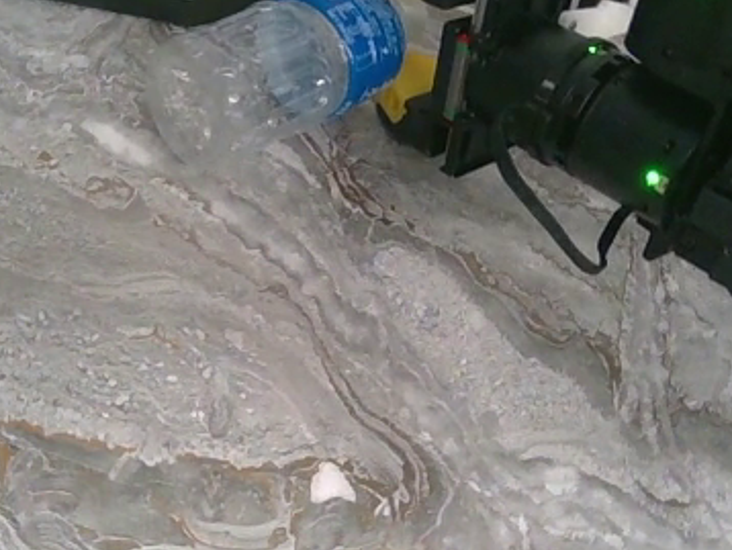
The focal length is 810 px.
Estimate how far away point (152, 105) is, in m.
0.369
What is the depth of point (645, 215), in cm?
33.3
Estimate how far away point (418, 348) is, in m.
0.398
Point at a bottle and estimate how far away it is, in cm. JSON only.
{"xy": [264, 60], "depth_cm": 34.2}
